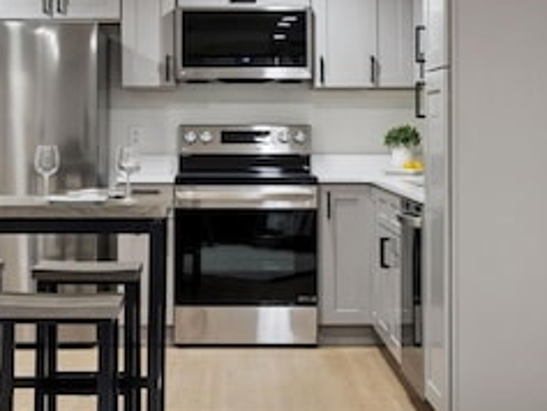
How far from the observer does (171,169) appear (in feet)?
21.4

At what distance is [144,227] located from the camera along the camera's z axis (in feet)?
11.9

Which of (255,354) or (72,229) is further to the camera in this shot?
(255,354)

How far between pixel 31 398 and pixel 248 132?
93.4 inches

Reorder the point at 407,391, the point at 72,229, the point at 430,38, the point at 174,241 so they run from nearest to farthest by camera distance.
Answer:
the point at 72,229 < the point at 430,38 < the point at 407,391 < the point at 174,241

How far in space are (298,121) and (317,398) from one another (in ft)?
7.34

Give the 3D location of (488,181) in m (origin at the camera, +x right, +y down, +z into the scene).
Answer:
(0.81, -0.09, 4.00)

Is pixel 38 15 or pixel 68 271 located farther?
pixel 38 15

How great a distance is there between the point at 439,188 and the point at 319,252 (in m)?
1.99

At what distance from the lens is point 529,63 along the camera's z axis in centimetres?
399

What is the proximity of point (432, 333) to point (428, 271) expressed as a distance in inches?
10.0

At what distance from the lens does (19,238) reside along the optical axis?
585 centimetres

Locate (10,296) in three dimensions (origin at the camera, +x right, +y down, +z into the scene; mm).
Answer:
(-882, 305, 3451)

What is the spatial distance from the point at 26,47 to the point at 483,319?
3154 mm

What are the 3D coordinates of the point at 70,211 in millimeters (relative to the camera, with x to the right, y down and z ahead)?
(-691, 19, 3502)

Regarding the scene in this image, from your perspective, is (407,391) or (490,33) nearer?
(490,33)

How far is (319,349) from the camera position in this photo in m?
6.04

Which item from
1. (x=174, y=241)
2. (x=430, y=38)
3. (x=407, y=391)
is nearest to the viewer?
(x=430, y=38)

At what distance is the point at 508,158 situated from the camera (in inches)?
157

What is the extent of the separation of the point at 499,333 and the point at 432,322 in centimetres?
33

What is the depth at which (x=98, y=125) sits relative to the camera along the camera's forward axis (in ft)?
19.5

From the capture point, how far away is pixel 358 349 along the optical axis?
6.05 meters

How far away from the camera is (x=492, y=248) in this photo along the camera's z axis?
158 inches
